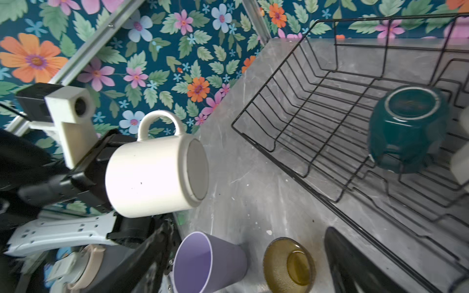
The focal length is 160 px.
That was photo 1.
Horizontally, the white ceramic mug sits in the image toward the left.
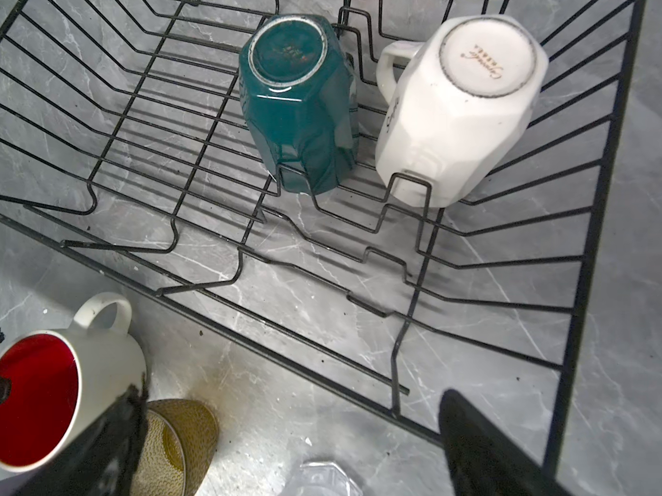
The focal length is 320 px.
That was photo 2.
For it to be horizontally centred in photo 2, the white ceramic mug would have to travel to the right.
